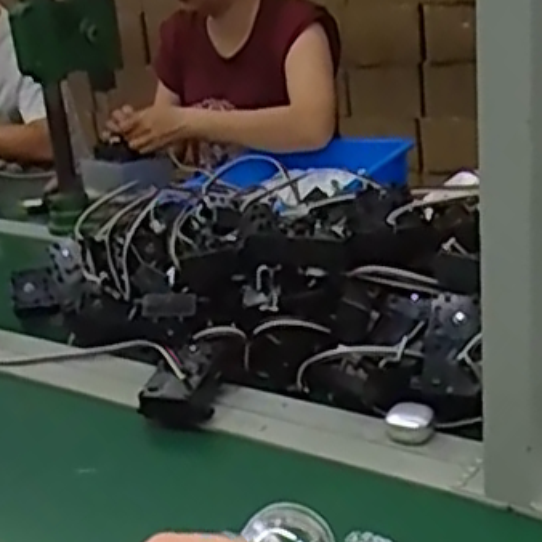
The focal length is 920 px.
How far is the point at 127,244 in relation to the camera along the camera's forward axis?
113.4 cm

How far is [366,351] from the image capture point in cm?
91.7

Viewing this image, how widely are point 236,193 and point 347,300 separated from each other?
0.41 m

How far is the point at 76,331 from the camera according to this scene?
1124mm

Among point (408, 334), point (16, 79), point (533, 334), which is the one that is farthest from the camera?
point (16, 79)

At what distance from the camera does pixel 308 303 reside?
0.98 m

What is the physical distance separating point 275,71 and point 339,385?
2.931 ft

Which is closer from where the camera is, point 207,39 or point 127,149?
point 127,149

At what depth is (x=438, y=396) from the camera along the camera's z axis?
2.854 feet

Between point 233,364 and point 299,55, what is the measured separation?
2.841ft

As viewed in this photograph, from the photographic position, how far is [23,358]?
1100mm

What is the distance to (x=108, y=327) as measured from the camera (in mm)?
1115

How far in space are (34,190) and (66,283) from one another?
2.232 ft

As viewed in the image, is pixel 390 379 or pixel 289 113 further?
pixel 289 113

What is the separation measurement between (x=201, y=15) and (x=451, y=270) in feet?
3.20

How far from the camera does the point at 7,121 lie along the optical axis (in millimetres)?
2156

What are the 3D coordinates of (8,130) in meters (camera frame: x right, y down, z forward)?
(-0.598, -0.319, 2.150)

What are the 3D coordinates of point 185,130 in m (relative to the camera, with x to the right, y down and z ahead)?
(-0.145, -0.237, 1.592)

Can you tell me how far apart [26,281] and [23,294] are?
0.066 ft

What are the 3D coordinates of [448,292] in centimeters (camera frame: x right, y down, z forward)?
(17.1, 2.1, 89.1)

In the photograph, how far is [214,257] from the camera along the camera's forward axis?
106.6cm

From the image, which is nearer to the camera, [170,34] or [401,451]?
[401,451]

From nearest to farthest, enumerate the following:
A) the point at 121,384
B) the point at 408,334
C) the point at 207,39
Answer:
the point at 408,334
the point at 121,384
the point at 207,39
